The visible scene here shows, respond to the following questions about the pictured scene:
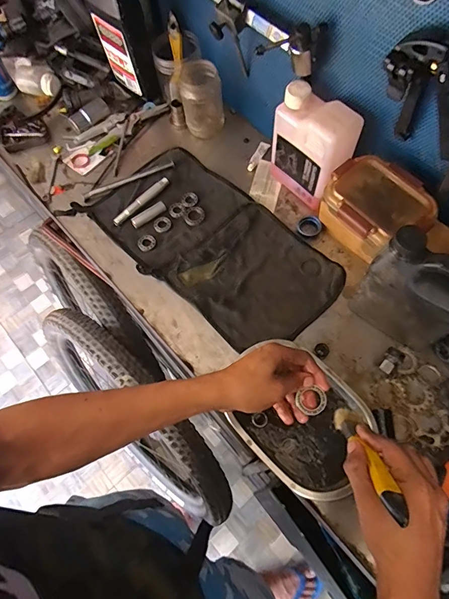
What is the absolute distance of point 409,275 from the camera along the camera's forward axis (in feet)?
1.488

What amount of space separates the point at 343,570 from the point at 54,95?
1005 mm

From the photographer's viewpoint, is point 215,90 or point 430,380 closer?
point 430,380

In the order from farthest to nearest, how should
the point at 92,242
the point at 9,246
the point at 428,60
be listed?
the point at 9,246 > the point at 92,242 > the point at 428,60

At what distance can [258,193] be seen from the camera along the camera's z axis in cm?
70.7

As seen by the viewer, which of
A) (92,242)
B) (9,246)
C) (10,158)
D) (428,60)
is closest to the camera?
(428,60)

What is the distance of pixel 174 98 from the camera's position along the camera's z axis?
2.533 ft

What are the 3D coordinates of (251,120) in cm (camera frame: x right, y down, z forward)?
(5.3, -35.1, 75.8)

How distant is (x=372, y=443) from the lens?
41.7 cm

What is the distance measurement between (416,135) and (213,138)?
400 millimetres

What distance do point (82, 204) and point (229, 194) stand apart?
26.8 centimetres

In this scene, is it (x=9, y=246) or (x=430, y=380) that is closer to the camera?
(x=430, y=380)

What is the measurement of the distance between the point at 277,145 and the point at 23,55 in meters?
0.604

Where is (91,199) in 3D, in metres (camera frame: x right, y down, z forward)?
(-0.244, -0.183, 0.708)

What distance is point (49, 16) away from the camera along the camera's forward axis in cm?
82.7

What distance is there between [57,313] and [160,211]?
413 millimetres

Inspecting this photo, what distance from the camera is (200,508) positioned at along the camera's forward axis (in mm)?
986

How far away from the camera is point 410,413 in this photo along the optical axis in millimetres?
542

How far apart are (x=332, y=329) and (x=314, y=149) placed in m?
0.271

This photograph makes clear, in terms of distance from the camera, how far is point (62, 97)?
78.8 centimetres

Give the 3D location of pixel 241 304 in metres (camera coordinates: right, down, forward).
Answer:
(0.027, 0.008, 0.617)

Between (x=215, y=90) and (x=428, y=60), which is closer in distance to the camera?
(x=428, y=60)

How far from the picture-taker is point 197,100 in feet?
2.248
